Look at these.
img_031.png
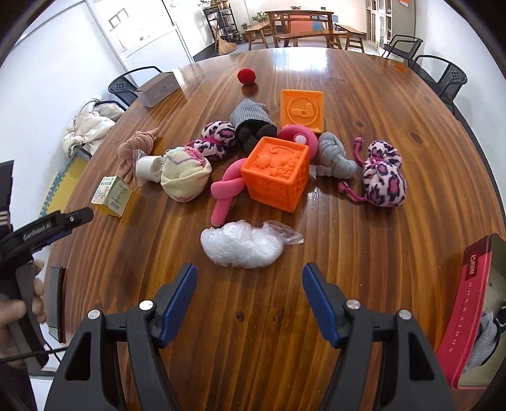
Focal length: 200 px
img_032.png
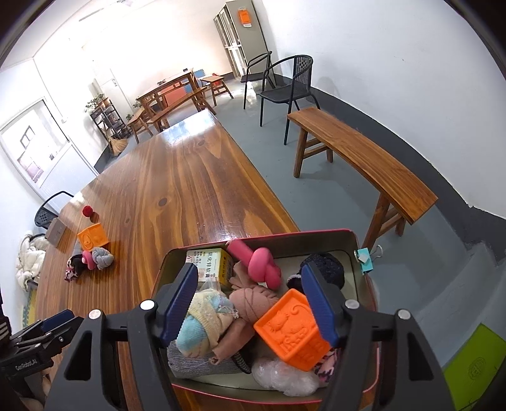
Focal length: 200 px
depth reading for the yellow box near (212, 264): 0.23 metres
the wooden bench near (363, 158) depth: 0.73 metres
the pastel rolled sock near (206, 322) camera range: 0.14 metres
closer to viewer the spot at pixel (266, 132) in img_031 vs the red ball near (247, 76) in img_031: The spot at pixel (266, 132) in img_031
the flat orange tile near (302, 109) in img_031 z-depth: 0.20 metres
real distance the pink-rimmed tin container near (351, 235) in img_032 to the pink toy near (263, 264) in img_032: 0.10 metres
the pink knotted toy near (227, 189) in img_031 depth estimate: 0.19 metres
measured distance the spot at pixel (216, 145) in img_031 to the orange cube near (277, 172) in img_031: 0.12 metres
